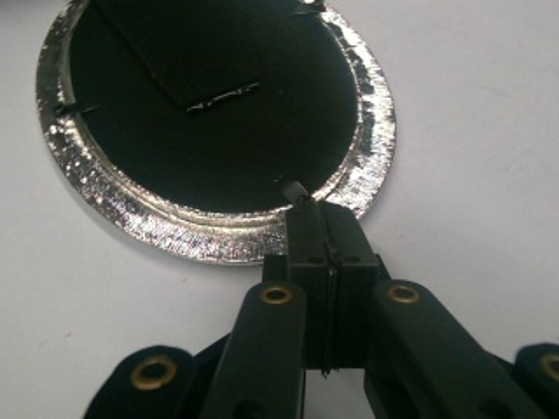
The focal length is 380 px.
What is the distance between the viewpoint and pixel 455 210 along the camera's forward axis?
12.0 cm

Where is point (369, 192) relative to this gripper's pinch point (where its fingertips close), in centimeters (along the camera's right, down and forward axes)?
(1.9, -1.2, 1.0)

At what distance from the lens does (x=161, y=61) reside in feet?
0.474

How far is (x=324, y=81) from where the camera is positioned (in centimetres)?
14.1

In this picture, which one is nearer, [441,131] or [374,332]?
[374,332]

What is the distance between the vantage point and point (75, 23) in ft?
0.510

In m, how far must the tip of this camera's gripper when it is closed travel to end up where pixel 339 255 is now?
0.037

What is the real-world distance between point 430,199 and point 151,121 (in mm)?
98

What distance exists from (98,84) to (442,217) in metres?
0.130

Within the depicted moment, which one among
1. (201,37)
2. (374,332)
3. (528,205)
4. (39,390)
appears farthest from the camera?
(201,37)

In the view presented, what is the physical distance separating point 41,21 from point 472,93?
195 mm

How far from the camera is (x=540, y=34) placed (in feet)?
0.536

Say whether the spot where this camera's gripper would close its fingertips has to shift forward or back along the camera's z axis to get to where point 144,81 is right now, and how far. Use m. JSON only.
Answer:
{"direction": "forward", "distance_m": 0.029}

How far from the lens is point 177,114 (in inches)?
5.28

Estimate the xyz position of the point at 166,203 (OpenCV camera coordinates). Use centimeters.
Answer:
(-3.5, -0.2, 11.9)

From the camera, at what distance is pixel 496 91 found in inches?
5.77

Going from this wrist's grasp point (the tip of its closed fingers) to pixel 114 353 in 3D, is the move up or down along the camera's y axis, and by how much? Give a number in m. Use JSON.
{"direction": "down", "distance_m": 0.032}

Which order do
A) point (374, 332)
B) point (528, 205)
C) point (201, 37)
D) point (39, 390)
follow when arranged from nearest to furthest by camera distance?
point (374, 332) → point (39, 390) → point (528, 205) → point (201, 37)

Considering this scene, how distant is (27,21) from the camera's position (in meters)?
0.179

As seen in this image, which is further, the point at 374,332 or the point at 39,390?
the point at 39,390

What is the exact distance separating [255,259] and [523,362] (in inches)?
2.56

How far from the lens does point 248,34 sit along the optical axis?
0.151m

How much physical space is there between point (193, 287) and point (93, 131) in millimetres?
67

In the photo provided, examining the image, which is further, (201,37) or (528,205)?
(201,37)

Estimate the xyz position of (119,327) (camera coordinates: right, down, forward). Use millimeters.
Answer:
(-44, 32, 104)

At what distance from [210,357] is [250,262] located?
45 millimetres

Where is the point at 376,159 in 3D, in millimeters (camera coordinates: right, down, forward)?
(33, -17, 127)
